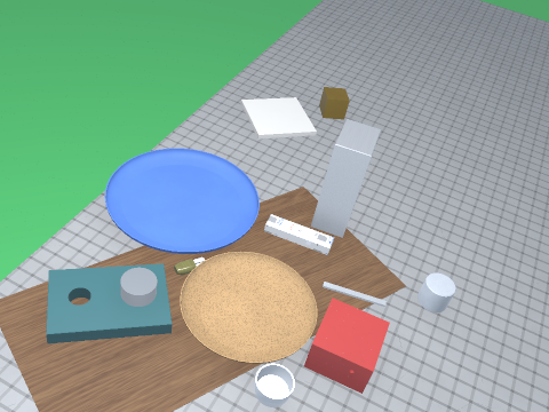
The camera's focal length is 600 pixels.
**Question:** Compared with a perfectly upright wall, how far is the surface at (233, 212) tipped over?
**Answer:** 90 degrees

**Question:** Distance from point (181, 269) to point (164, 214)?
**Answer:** 110 mm

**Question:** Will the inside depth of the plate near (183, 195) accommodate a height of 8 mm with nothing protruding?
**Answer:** yep

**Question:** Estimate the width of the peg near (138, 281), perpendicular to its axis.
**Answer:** 43 mm

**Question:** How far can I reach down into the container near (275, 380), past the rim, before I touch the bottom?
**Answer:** 17 mm

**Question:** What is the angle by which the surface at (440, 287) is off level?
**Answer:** 1 degree

